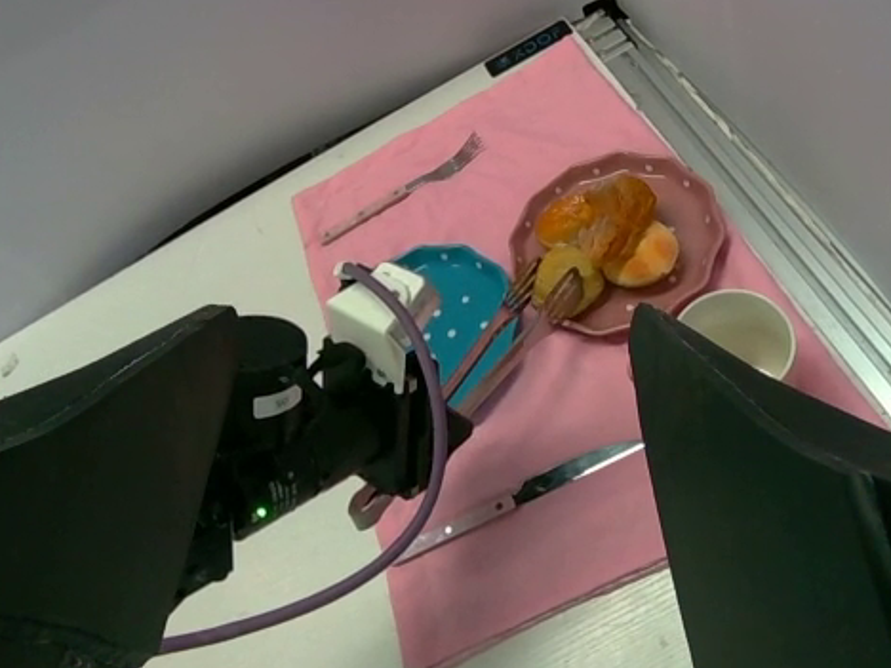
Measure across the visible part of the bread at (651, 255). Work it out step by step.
True span ≈ 6.4 cm
Opposite edges: (618, 285), (674, 236)
Apparent span = √((674 - 618)² + (285 - 236)²) = 74 px
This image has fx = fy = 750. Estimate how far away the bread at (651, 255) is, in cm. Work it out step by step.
Depth = focal length · true span / apparent span = 750 · 6.4 / 74 = 64.9 cm
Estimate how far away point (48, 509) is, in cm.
8.2
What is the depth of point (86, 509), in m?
0.090
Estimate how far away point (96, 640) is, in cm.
9.3
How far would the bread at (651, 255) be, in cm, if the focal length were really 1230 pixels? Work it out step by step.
Depth = focal length · true span / apparent span = 1230 · 6.4 / 74 = 106.4 cm
